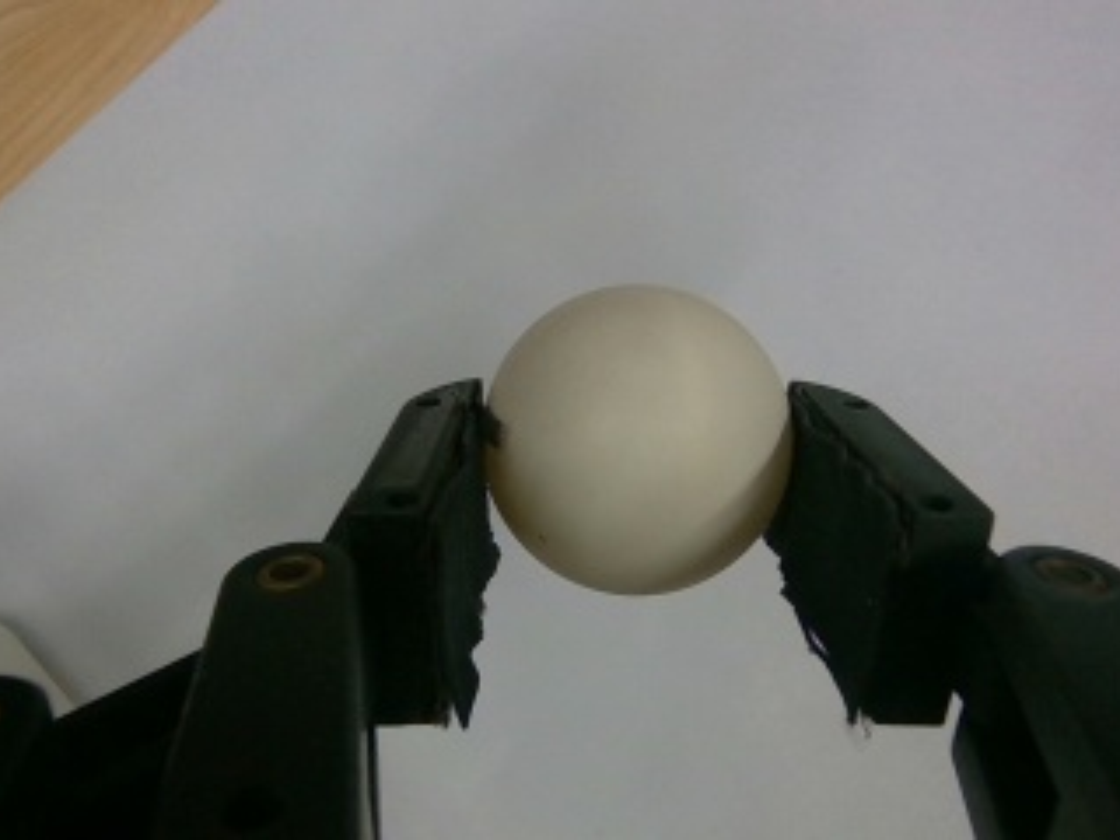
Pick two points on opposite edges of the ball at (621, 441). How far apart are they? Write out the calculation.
Physical size ≈ 3.8 cm
Edges: (491, 441), (789, 441)
Size in the image = 789 − 491 = 298 px
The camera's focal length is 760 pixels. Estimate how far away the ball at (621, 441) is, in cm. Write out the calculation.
Depth = focal length × physical size ÷ size in the image = 760 × 3.8 ÷ 298 = 9.7 cm
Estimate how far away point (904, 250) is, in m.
0.252
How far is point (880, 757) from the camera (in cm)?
23.2
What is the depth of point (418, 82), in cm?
26.1
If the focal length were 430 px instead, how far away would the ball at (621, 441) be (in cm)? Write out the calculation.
Depth = focal length × physical size ÷ size in the image = 430 × 3.8 ÷ 298 = 5.5 cm
